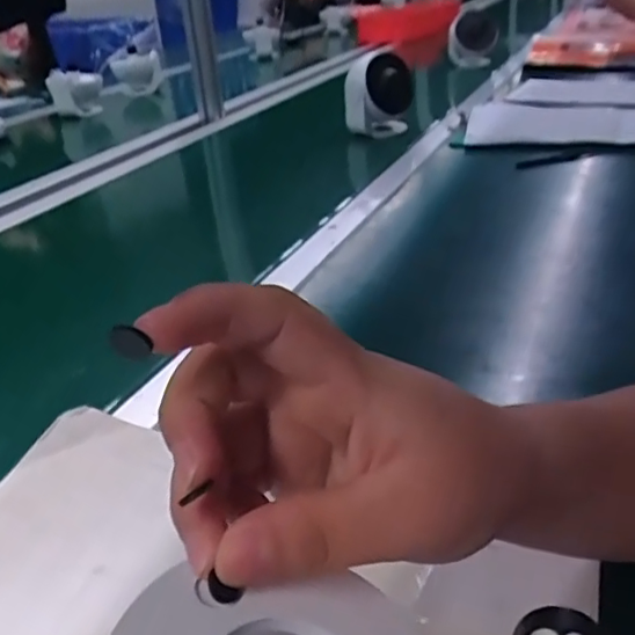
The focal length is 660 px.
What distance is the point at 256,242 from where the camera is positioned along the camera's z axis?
4.539 ft

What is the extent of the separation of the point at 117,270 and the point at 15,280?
1.012ft

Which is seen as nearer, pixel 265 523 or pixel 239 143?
pixel 265 523

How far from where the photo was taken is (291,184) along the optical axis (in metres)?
1.286

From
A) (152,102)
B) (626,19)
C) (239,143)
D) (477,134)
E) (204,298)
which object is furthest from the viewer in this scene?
(626,19)

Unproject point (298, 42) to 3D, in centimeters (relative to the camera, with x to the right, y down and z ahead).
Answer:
(-6.5, -93.9, 226.0)

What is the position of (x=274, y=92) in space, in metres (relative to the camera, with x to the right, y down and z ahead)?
(-0.105, -0.545, 1.602)

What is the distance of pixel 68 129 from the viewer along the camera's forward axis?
4.756 feet

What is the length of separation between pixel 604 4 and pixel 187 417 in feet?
8.266

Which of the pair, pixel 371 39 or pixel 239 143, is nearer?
pixel 239 143

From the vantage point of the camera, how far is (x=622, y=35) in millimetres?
1823

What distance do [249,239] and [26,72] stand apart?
911 mm

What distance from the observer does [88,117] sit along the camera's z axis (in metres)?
1.426

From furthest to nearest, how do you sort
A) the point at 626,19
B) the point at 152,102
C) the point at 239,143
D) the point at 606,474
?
the point at 626,19 → the point at 152,102 → the point at 239,143 → the point at 606,474

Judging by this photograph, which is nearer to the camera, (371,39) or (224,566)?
(224,566)

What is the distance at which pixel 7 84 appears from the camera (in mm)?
1766

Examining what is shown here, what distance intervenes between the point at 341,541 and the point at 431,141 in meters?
1.017

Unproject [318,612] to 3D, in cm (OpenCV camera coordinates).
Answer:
(0.0, 8.0, 18.0)

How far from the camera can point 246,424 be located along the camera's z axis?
7.81 inches

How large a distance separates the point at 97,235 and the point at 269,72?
0.735m

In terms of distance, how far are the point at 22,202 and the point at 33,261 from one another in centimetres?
117.2

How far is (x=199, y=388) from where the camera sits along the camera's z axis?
6.81 inches

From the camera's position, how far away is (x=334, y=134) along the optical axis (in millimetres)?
1195
